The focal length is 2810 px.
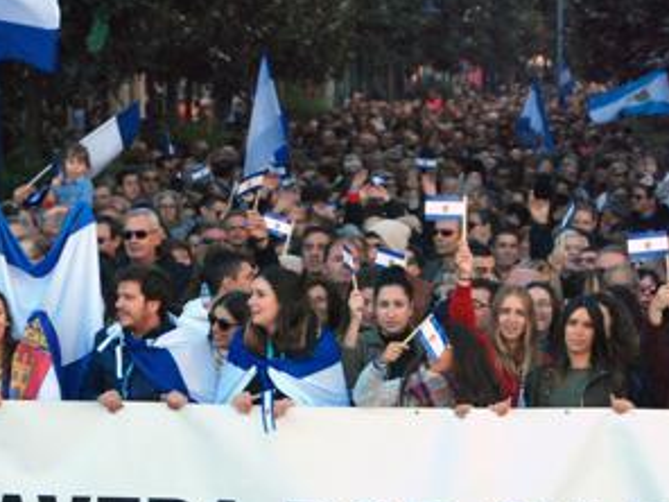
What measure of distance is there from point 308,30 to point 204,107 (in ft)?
43.7

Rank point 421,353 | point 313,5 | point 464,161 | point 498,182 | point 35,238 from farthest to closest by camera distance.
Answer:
point 313,5
point 464,161
point 498,182
point 35,238
point 421,353

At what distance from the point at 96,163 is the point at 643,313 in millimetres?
8104

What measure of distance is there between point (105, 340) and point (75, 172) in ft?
22.4

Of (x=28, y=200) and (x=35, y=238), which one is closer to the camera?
(x=35, y=238)

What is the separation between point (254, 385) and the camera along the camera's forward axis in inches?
407

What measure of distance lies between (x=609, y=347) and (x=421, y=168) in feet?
48.2

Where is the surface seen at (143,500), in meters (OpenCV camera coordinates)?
(-0.66, 0.87, 9.80)

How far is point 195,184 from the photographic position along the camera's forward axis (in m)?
24.3

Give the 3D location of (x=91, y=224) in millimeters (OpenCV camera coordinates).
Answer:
(-1011, -108, 11745)

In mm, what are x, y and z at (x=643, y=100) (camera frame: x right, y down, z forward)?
(3990, -1944, 36316)

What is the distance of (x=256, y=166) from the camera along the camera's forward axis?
2180cm

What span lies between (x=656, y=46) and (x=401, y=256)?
103 feet

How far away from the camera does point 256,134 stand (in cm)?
2230

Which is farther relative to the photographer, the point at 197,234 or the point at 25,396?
the point at 197,234

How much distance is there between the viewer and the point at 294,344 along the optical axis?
10.4m

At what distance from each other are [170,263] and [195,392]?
13.8 ft

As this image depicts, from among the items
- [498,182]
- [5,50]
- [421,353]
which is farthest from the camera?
[498,182]

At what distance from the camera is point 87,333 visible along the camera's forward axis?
11504 mm

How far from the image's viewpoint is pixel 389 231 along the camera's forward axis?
15.9 m

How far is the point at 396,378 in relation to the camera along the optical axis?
10515mm

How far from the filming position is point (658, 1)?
41.7m

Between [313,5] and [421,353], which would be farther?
[313,5]
